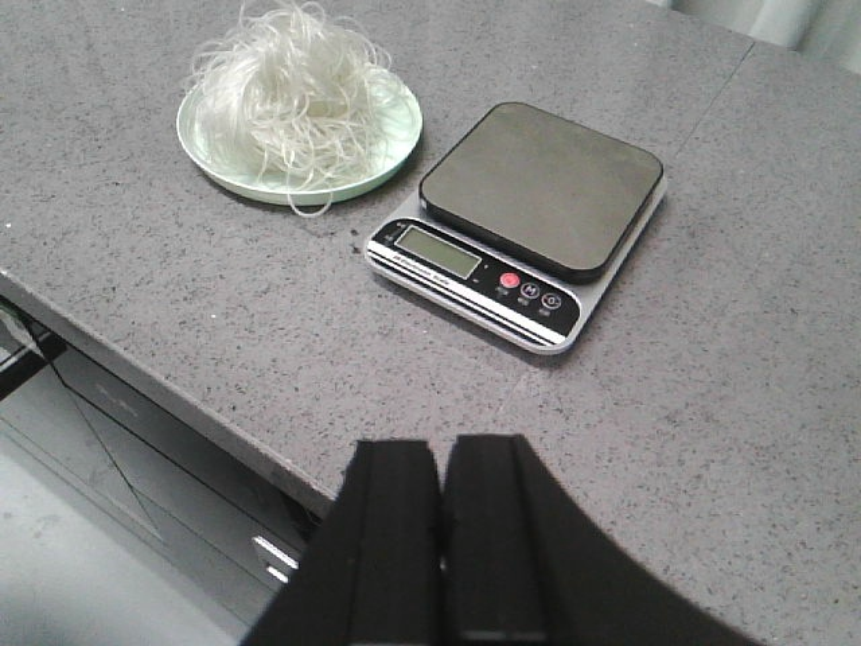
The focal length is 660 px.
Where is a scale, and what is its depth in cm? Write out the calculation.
Position in the image: (515, 234)
Endpoints: (435, 167), (616, 272)
Span in pixels = sqrt((616 - 435)**2 + (272 - 167)**2) = 209 px
Real span ~ 14.1 cm
Depth = focal length * real span / span in pixels = 660 * 14.1 / 209 = 44.5 cm
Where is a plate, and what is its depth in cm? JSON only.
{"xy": [401, 115], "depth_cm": 53.0}
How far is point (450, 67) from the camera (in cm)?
60.9
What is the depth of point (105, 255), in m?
0.43
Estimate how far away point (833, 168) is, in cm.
55.2
